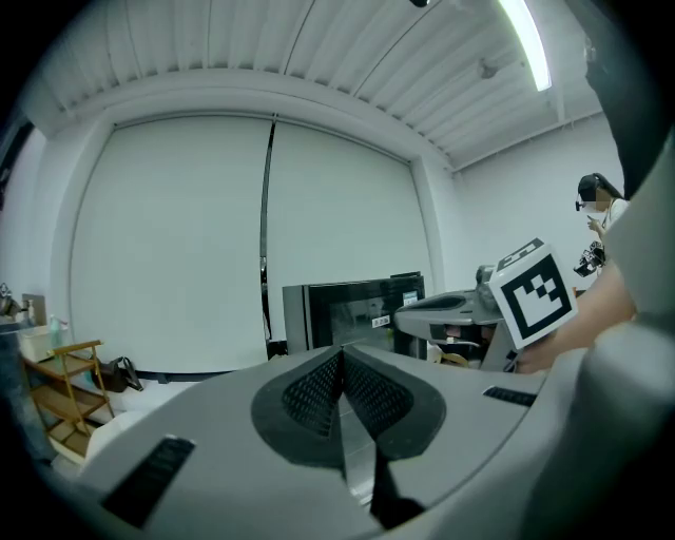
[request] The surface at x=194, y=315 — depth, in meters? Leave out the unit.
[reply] 0.773
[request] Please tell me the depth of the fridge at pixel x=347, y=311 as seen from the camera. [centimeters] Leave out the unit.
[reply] 33.6
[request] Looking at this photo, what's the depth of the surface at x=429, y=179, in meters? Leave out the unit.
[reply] 1.739
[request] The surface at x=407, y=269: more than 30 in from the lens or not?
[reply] Yes
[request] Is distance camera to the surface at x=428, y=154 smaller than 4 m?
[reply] Yes
